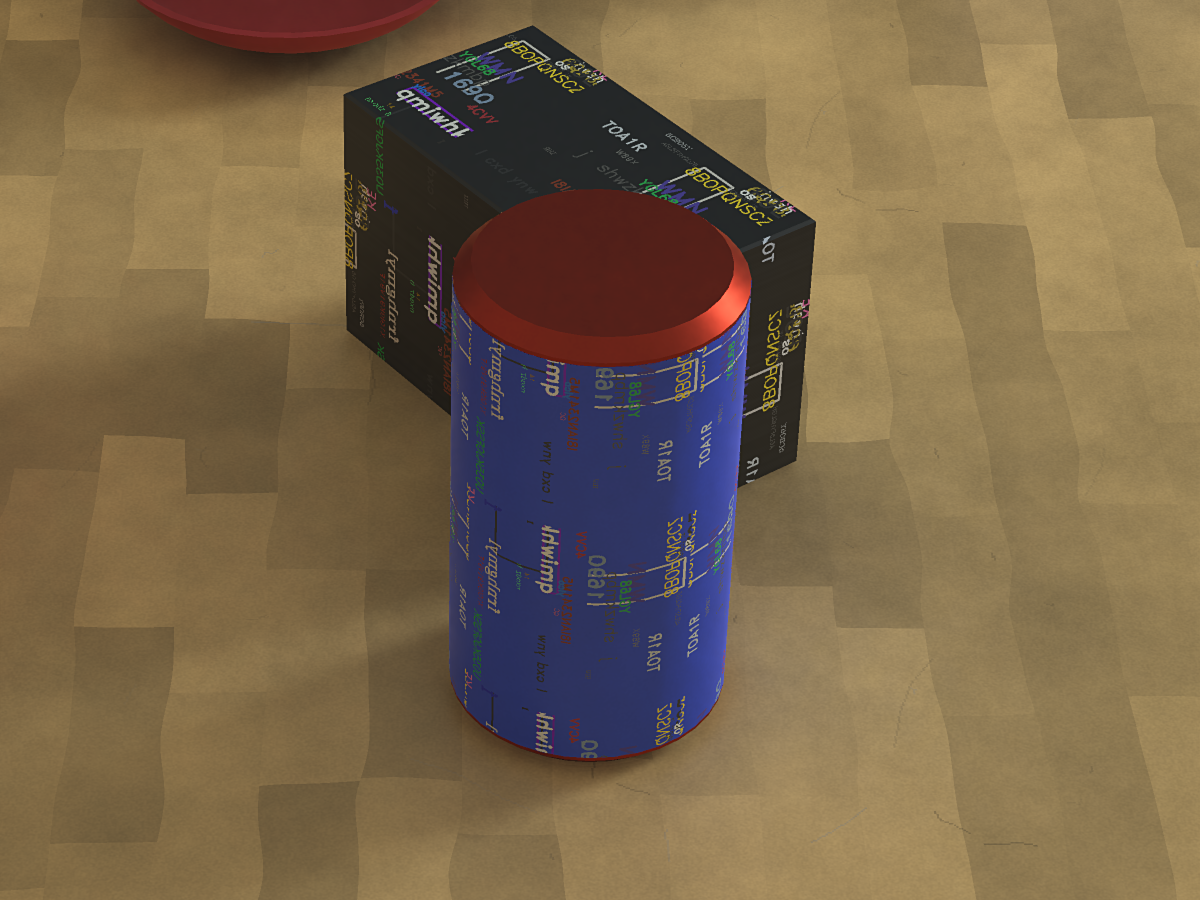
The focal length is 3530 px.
Input: How far does the can near (594, 471) lie from the point of view of this shot?
a: 48.7 cm b: 77.0 cm
Output: b
Input: is the camera less than 150 cm away from point (575, 449)
a: No b: Yes
Output: b
Input: How much distance separates the camera from point (437, 485)?
a: 90.9 cm b: 147.1 cm c: 56.2 cm d: 34.8 cm
Output: a
Input: please estimate depth for point (554, 646)
a: 49.1 cm b: 80.2 cm
Output: b
Input: Quick check: how far is point (575, 449) from the can near (594, 471)?
Output: 0.7 cm
